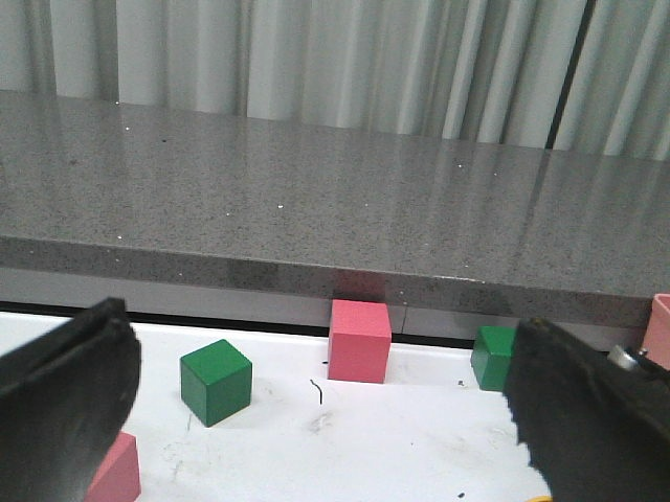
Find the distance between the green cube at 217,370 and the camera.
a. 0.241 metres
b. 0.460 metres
b
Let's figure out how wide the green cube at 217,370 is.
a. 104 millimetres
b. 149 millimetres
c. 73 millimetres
c
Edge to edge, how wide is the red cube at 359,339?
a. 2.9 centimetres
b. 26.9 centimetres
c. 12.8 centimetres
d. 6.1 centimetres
d
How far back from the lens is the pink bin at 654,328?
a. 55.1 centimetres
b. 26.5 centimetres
a
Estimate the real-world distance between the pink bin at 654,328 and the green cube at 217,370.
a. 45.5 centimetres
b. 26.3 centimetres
a
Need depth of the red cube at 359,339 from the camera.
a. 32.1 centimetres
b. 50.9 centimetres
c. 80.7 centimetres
b
